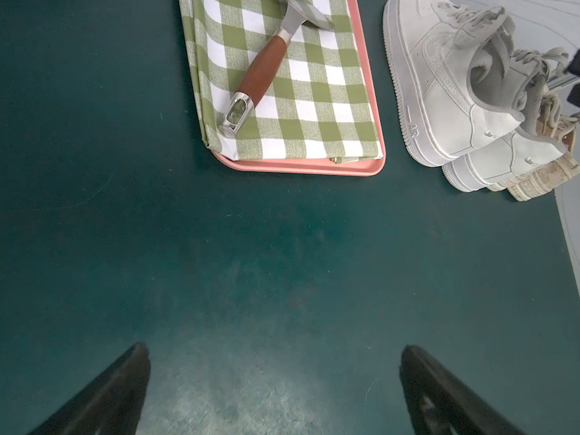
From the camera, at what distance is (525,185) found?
0.438 metres

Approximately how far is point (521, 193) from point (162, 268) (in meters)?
0.547

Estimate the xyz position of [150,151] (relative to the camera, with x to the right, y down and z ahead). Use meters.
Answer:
(-0.115, -0.051, 0.208)

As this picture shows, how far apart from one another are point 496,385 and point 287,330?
0.310 meters

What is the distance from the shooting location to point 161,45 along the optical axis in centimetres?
22.9

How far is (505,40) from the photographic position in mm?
305

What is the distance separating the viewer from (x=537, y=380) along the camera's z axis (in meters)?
0.388

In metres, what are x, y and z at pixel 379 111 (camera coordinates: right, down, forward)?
(0.117, -0.132, 0.351)

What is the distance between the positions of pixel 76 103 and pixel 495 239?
538 millimetres

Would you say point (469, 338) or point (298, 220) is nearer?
point (298, 220)

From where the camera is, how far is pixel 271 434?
0.682ft

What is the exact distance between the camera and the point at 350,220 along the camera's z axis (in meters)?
0.289

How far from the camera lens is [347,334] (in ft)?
0.849

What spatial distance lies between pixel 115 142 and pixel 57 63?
2.72 inches

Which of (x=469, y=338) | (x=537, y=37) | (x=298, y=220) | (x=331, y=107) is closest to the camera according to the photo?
(x=298, y=220)

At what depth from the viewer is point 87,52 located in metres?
0.200

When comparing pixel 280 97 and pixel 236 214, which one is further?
pixel 280 97

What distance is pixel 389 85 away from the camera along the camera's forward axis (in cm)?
37.4

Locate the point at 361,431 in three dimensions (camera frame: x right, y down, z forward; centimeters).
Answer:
(6.6, 18.6, 24.4)

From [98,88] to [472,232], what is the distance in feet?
1.557

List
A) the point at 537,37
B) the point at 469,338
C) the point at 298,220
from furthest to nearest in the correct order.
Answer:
the point at 537,37 > the point at 469,338 > the point at 298,220

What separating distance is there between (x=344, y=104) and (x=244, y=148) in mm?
137

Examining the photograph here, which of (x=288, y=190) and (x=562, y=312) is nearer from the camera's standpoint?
(x=288, y=190)
